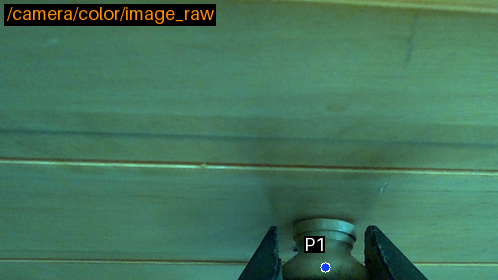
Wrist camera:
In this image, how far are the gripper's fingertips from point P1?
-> 1.4 centimeters
